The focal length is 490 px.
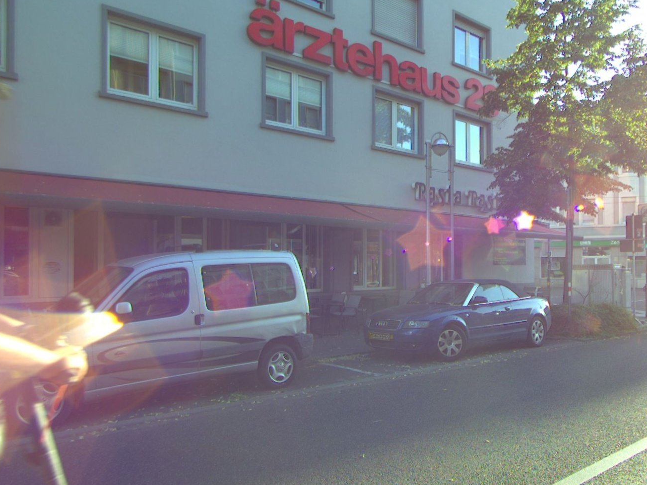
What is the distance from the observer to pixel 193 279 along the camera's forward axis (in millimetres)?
5822

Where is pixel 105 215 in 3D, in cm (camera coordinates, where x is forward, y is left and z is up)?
(955, 411, 48)

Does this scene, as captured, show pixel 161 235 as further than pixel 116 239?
Yes

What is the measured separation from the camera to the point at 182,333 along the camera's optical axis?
561 centimetres

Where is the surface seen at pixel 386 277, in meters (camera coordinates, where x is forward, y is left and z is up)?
(14.11, -1.85, -0.99)

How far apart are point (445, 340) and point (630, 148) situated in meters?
6.56

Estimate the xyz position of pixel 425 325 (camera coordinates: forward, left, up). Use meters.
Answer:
(7.99, -1.70, -1.32)

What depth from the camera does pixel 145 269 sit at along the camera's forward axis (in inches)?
217

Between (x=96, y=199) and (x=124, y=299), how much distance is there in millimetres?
3060

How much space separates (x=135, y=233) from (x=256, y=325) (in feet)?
15.7

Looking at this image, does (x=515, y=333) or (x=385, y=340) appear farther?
(x=515, y=333)

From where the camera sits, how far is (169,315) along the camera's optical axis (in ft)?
18.2

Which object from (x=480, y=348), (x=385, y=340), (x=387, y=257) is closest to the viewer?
(x=385, y=340)

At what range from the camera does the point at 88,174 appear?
30.2ft

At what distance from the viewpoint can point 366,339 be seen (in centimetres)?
834

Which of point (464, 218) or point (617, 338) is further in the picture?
point (464, 218)

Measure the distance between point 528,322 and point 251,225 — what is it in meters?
6.29

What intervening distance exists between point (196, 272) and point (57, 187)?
349cm

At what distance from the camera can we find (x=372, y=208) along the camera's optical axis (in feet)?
41.3

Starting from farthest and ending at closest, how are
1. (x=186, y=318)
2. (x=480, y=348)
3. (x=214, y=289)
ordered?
(x=480, y=348) > (x=214, y=289) > (x=186, y=318)

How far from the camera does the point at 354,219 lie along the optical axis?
414 inches

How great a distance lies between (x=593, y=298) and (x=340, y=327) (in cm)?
666

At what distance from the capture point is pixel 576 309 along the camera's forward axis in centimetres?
1106
